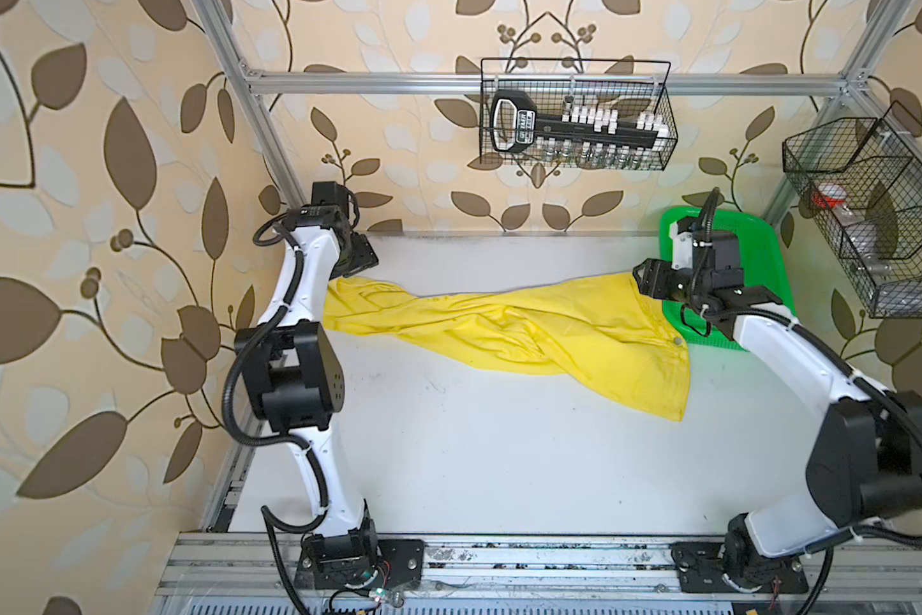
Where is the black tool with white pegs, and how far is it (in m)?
(517, 124), 0.858 m
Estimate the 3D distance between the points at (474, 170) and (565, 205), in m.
0.26
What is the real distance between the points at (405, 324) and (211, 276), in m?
0.38
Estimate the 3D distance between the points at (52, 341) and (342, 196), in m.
0.41
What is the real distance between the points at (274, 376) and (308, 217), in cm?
24.4
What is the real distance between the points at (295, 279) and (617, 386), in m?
0.64
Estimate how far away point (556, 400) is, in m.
0.97
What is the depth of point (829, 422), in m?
0.46
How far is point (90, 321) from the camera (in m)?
0.62
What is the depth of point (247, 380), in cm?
53.0
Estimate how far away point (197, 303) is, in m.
0.83
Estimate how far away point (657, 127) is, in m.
0.84
